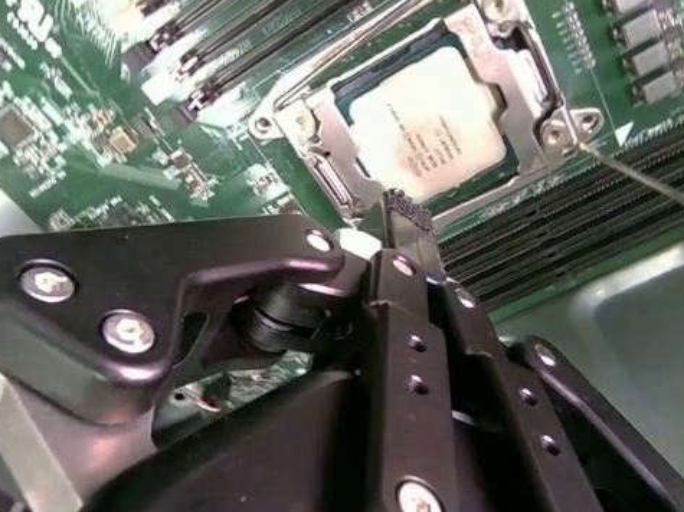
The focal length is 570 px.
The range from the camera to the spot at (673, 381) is 17.9 centimetres.
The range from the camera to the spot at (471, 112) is 18.2 centimetres.
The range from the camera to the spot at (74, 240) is 8.1 centimetres.
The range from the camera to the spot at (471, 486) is 8.0 centimetres.
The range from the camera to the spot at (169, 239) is 9.3 centimetres.
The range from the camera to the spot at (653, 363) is 18.8 centimetres.
